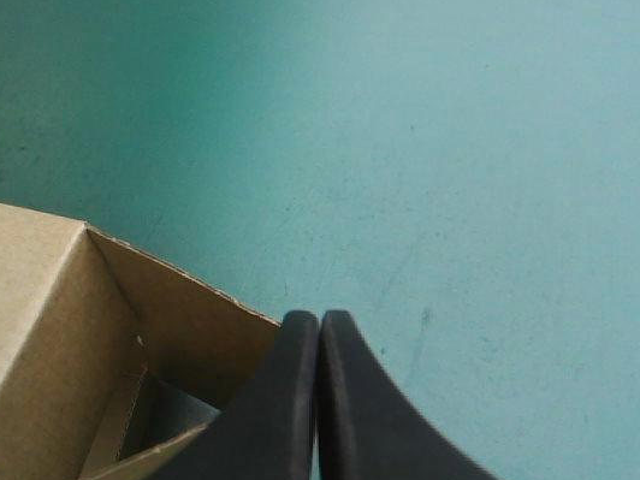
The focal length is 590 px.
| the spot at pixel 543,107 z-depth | 18.2 inches |
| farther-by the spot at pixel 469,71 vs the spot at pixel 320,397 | 14.5 inches |
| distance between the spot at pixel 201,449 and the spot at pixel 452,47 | 18.3 inches |
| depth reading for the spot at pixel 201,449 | 2.9 inches |
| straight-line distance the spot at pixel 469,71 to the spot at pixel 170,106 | 9.4 inches |
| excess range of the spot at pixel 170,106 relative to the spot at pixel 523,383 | 2.5 inches |
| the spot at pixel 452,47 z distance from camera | 19.0 inches |
